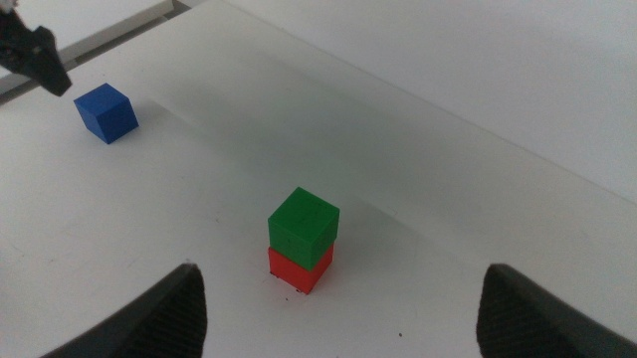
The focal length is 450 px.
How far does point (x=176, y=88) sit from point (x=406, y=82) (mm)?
347

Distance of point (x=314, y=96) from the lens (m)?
0.669

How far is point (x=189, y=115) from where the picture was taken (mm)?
631

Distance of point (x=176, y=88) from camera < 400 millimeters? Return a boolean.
false

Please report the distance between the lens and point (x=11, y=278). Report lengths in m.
0.472

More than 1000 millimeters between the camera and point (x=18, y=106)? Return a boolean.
false

